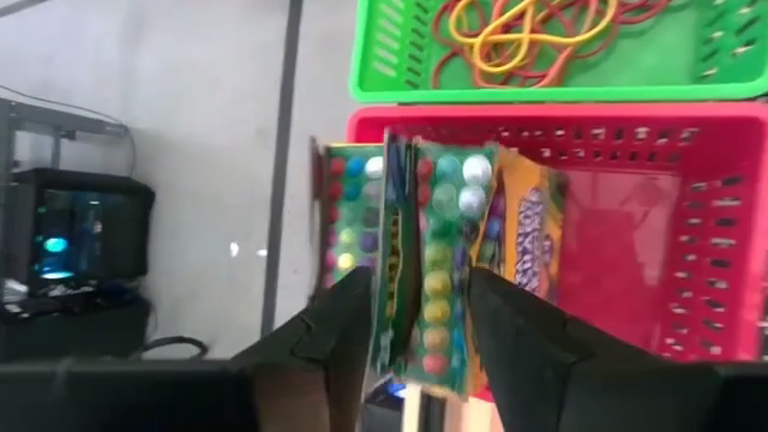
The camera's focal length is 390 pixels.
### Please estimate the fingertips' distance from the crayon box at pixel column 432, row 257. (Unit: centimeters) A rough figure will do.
1

